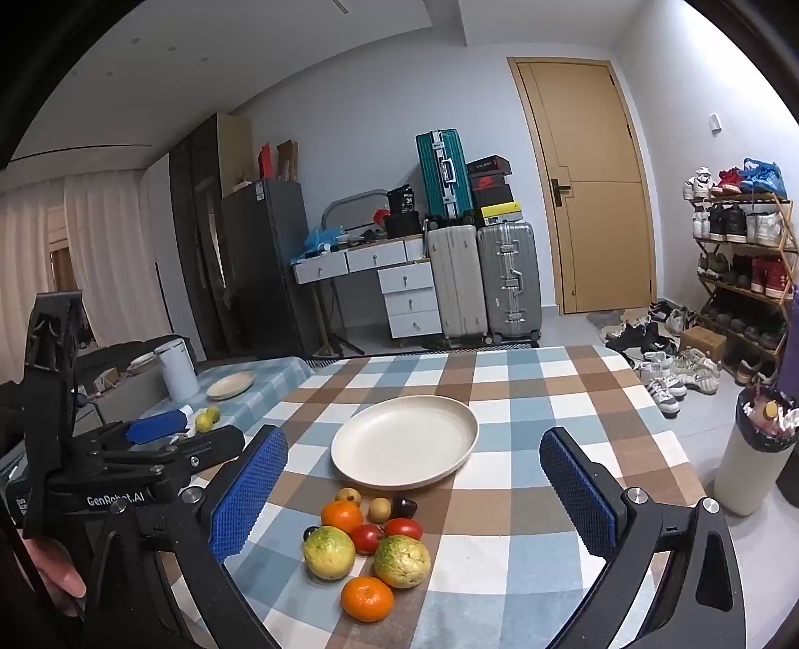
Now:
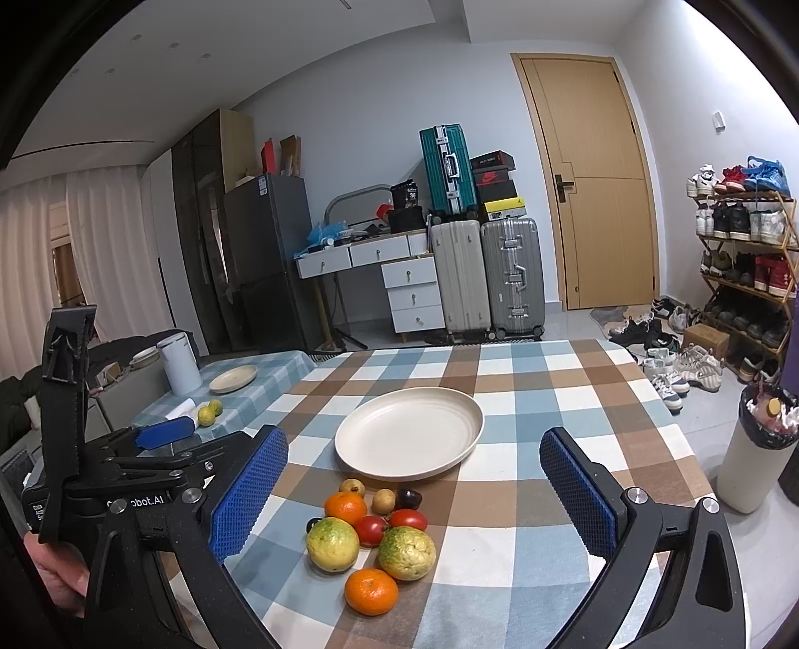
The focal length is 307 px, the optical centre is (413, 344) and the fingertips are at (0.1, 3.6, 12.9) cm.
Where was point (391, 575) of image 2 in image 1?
[387, 583]
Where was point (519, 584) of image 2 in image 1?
[513, 591]
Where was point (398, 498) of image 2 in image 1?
[393, 507]
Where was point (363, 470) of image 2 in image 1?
[359, 478]
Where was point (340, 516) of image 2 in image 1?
[337, 525]
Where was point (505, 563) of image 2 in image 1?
[500, 571]
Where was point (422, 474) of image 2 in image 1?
[418, 482]
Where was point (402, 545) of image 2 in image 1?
[397, 554]
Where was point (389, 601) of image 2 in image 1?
[385, 608]
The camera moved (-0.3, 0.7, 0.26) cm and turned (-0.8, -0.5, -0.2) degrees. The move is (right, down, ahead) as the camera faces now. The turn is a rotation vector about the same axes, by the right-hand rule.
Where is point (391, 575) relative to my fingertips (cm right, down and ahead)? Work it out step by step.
Same point in image 1: (387, 583)
Lens distortion: too large to triangulate
Estimated depth ≈ 19.8 cm
Right of the camera ≈ -1.8 cm
Down from the camera ≈ 18.9 cm
Offset = (right, down, depth) - fingertips = (-1.8, 18.9, 19.8) - (0.1, 3.6, 12.9) = (-1.9, 15.3, 6.9) cm
If I closed now, would that point be between the fingertips? no
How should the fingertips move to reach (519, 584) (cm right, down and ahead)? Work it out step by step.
Same point in image 1: (513, 591)
Lens distortion: too large to triangulate
Estimated depth ≈ 18.3 cm
Right of the camera ≈ 8.7 cm
Down from the camera ≈ 19.8 cm
Offset = (right, down, depth) - fingertips = (8.7, 19.8, 18.3) - (0.1, 3.6, 12.9) = (8.6, 16.2, 5.4) cm
If I closed now, would that point be between the fingertips? no
